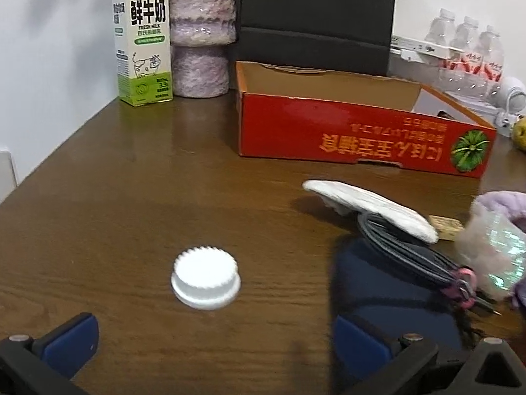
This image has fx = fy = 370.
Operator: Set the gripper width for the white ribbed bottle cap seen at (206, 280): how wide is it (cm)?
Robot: The white ribbed bottle cap seen at (206, 280) measures 4.0 centimeters across.
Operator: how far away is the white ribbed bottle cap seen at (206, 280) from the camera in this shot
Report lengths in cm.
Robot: Along the camera's viewing axis, the white ribbed bottle cap seen at (206, 280) is 21.1 centimeters out.
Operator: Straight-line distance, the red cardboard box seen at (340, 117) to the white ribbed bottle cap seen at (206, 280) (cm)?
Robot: The straight-line distance between the red cardboard box seen at (340, 117) and the white ribbed bottle cap seen at (206, 280) is 24.6 centimeters.
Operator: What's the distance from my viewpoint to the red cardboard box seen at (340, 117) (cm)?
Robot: The estimated depth of the red cardboard box seen at (340, 117) from the camera is 35.7 centimeters.
